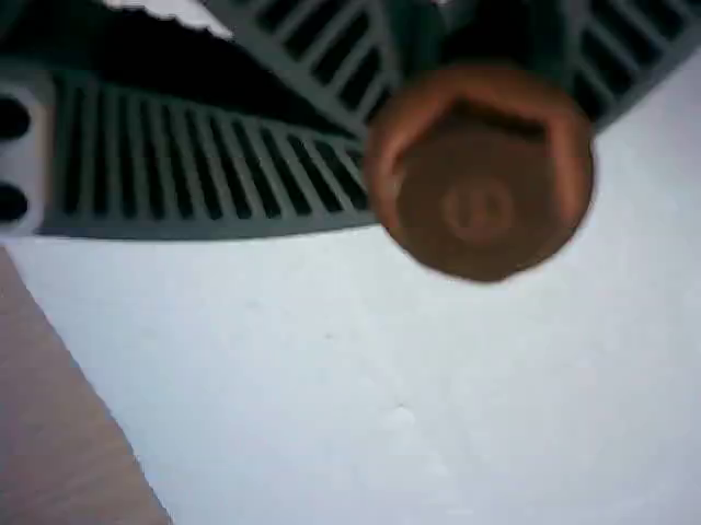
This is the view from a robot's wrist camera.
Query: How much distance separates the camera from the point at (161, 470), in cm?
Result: 21.9 centimetres.
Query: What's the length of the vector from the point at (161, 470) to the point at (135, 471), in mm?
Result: 11 millimetres.
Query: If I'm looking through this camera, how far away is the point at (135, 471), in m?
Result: 0.218 metres.
